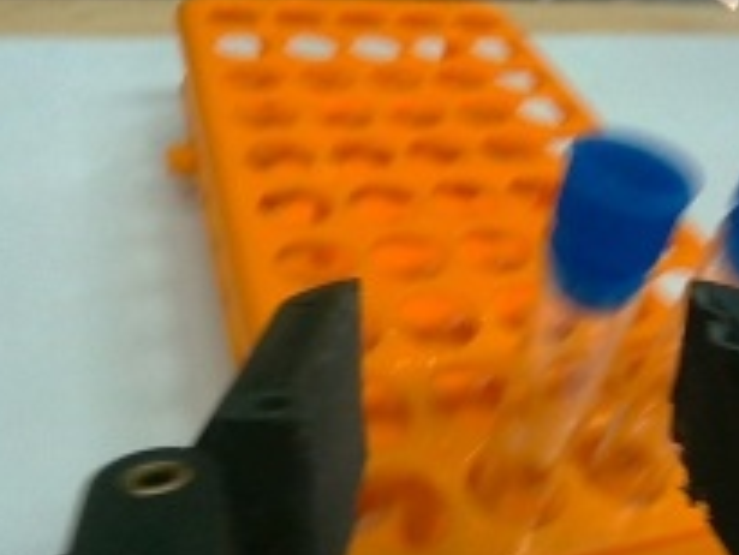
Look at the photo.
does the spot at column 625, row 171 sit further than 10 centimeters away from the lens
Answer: no
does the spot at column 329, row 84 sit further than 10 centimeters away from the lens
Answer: yes
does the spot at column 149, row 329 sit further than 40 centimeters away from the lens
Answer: no
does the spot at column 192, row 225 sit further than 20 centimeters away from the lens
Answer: yes
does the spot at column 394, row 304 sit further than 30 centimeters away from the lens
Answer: no
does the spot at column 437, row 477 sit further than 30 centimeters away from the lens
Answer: no
